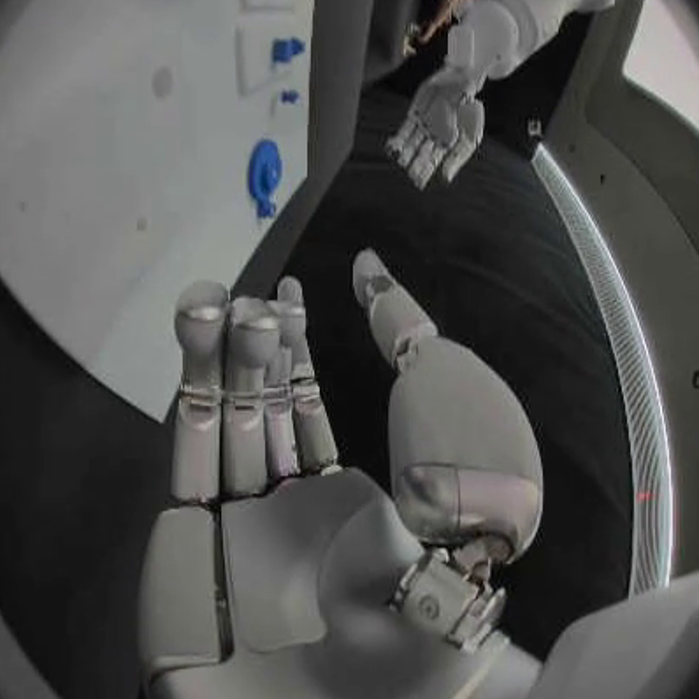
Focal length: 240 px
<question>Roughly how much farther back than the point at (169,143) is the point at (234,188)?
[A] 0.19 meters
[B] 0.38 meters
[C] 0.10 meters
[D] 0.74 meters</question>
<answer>C</answer>
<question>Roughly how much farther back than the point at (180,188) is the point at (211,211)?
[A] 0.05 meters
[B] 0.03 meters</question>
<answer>A</answer>
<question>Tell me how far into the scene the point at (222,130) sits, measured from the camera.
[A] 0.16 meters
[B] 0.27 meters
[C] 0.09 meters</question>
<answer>A</answer>
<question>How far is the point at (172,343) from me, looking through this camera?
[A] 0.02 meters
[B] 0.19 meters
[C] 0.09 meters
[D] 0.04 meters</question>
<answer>B</answer>
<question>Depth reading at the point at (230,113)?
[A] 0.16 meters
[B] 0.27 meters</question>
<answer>A</answer>
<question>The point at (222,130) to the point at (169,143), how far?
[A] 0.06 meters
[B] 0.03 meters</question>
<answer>A</answer>
